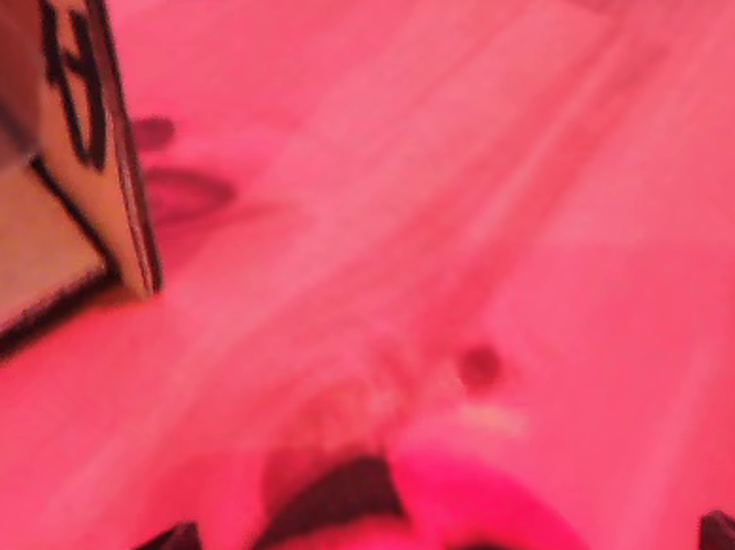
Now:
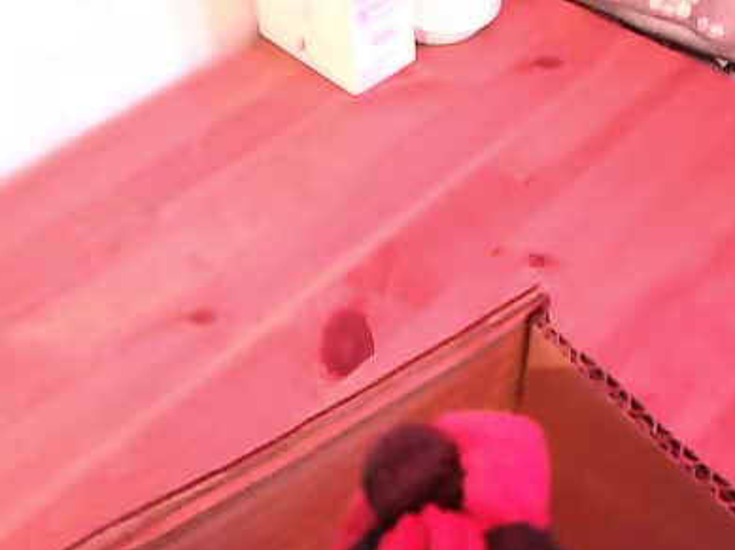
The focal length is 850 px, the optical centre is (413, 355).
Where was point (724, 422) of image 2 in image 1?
out of view
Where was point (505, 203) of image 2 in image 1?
out of view
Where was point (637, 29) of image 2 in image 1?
out of view
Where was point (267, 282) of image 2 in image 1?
out of view
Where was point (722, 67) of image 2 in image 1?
out of view
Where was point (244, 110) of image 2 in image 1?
out of view
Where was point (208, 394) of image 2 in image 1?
out of view
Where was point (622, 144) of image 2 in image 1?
out of view
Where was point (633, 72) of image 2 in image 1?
out of view
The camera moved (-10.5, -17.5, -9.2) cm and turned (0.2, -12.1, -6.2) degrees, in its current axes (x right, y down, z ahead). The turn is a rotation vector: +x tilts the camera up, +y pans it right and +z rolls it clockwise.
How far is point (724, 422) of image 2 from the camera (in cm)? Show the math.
In image 1: out of view, so can't triangulate
Depth ≈ 38.4 cm
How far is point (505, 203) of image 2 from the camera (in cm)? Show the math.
In image 1: out of view, so can't triangulate
Depth ≈ 47.4 cm
